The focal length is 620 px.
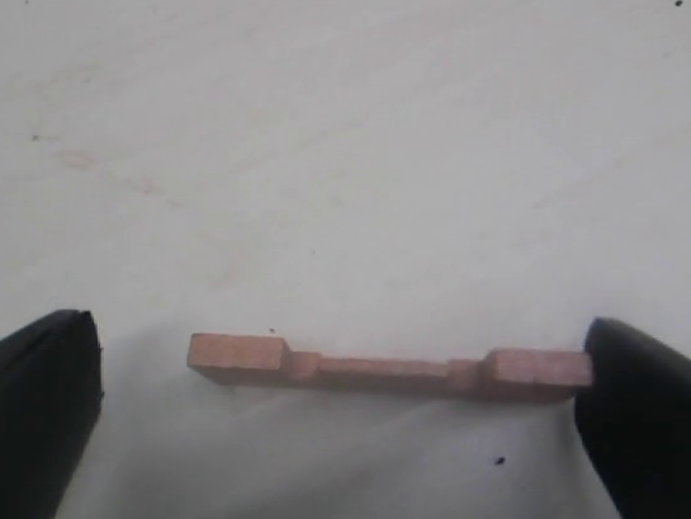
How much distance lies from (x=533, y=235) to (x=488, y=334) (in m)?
0.03

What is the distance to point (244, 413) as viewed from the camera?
135mm

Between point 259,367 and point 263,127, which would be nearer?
point 259,367

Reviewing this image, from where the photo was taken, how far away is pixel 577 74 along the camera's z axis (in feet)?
0.52

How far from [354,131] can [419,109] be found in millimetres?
17

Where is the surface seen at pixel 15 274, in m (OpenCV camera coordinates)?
(-0.077, 0.003, 0.149)

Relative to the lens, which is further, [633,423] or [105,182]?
[105,182]

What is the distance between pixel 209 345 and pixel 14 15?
12.4cm

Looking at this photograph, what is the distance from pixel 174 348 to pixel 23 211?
5.3 centimetres

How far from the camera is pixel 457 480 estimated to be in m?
0.13

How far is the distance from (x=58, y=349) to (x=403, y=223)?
79 mm

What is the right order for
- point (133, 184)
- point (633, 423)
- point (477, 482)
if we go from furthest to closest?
1. point (133, 184)
2. point (477, 482)
3. point (633, 423)

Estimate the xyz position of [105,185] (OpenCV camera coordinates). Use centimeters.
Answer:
(-5.9, -1.8, 15.5)

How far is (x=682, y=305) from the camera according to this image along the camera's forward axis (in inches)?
5.38

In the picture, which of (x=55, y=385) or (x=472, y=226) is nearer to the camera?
(x=55, y=385)

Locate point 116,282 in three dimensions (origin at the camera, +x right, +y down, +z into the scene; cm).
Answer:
(-5.3, 0.5, 14.6)

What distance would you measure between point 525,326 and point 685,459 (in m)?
0.06

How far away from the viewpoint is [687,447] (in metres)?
0.08

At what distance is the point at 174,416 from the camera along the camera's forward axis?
5.35 inches

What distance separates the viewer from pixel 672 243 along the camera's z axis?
14.1 cm

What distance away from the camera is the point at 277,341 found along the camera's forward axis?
4.58 inches

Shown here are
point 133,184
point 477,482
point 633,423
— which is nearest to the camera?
point 633,423

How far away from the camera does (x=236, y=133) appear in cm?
15.7
